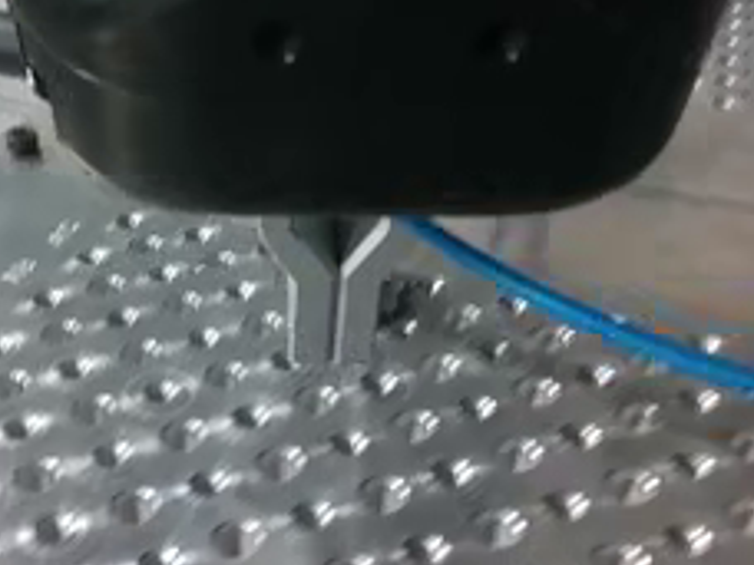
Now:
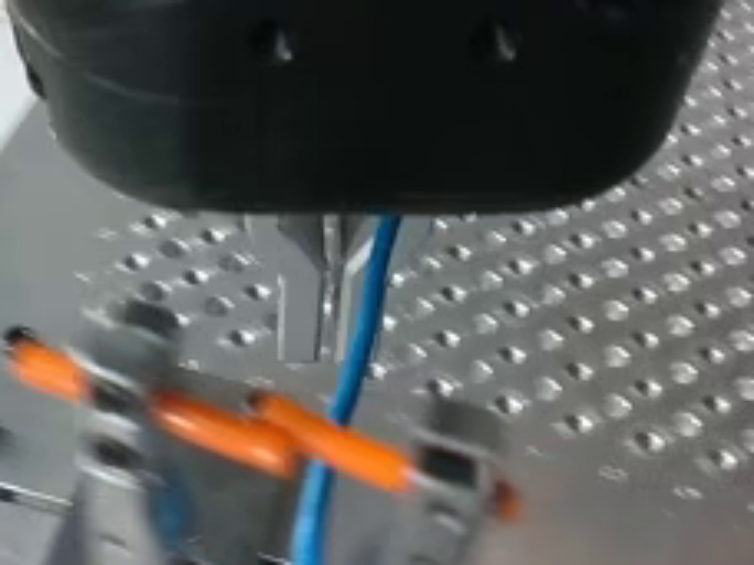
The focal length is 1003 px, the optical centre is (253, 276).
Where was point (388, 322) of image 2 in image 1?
hidden
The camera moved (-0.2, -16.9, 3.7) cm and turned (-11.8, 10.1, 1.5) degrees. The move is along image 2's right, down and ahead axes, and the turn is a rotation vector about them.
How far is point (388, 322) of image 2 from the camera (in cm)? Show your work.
In image 1: hidden, so can't triangulate
Depth by eye: about 31.4 cm
